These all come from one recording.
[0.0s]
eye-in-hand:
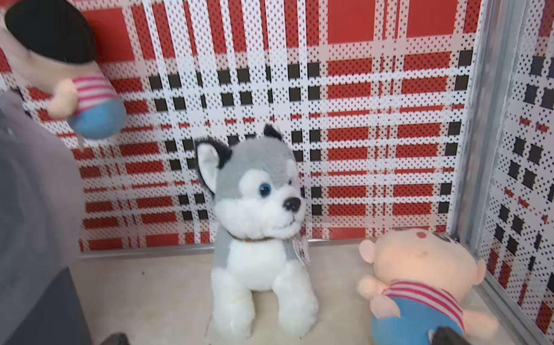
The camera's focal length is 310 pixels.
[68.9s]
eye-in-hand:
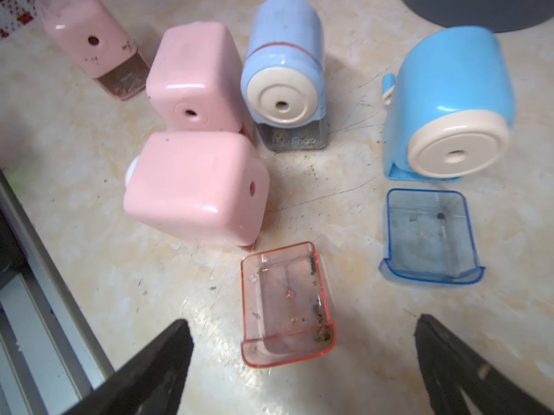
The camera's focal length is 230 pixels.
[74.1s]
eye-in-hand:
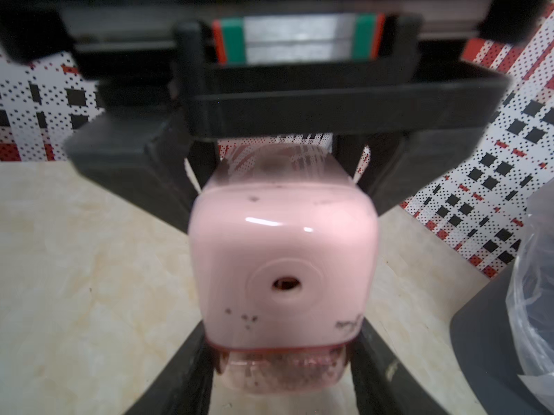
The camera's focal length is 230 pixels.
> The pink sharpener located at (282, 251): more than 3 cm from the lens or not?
Yes.
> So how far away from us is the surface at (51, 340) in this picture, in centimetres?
18.0 cm.
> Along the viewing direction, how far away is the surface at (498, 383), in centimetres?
24.3 cm.
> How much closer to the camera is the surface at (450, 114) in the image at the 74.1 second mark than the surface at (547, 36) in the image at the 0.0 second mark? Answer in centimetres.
33.3 cm.
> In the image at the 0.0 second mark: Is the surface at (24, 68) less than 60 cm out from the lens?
Yes.
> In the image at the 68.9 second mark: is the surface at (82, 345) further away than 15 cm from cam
Yes.
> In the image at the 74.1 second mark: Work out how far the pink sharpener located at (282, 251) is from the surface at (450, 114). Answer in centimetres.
4.9 cm.
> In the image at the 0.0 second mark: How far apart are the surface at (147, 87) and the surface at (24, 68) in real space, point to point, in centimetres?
15.8 cm.
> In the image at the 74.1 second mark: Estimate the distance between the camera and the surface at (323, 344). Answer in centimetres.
7.6 cm.
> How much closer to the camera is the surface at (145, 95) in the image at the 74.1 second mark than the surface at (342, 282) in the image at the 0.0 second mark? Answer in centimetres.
38.9 cm.
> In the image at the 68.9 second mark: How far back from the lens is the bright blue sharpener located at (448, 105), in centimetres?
11.2 cm.
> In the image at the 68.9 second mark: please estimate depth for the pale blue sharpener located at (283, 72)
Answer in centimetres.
13.8 cm.
